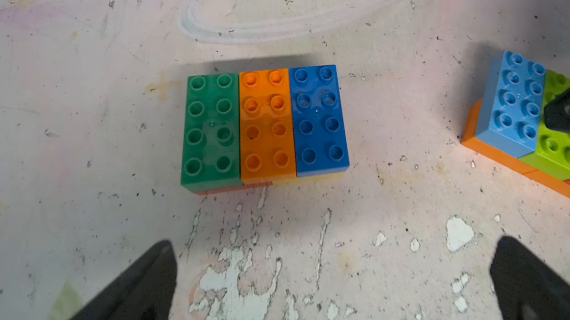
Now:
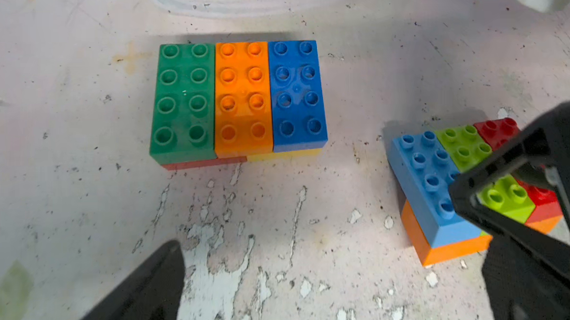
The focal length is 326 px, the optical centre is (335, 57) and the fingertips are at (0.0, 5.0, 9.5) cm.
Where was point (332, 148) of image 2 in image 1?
[355, 170]
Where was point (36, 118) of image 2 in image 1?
[80, 147]
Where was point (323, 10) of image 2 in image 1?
[343, 29]
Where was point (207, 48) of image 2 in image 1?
[231, 78]
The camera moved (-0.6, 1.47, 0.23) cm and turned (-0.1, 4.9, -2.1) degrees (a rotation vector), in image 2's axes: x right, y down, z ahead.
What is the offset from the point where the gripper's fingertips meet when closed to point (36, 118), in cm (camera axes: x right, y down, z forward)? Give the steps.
Same point in image 1: (80, 147)
Lens distortion: small, but non-square pixels can throw off triangulation
Depth by eye ~ 20.5 cm
Right of the camera ~ -18.8 cm
Down from the camera ~ 3.5 cm
From the fingertips = (right, down, depth) - fingertips = (-18.8, 3.5, 20.5) - (0.0, 5.0, 9.5) = (-18.8, -1.5, 11.0) cm
Between the fingers? no
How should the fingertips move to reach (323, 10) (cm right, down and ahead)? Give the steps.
Same point in image 1: (343, 29)
Lens distortion: small
Without the rotation = (343, 29) rotated by (0.1, -4.9, 2.1) degrees = (316, 28)
Parallax in y = 28 - 10 = 18 px
Pixels from centre = 28 - 57 = -29 px
Depth = (focal length * move down - pixels from centre * move ahead) / parallax = (326 * 1.47 - (-29) * 0.23) / 18 = (479.22 - (-6.67)) / 18 = 485.89 / 18 = 27.0 cm
Right of the camera ~ -0.9 cm
Down from the camera ~ -3.7 cm
From the fingertips = (right, down, depth) - fingertips = (-0.9, -3.7, 27.0) - (0.0, 5.0, 9.5) = (-0.9, -8.7, 17.5) cm
Between the fingers? no
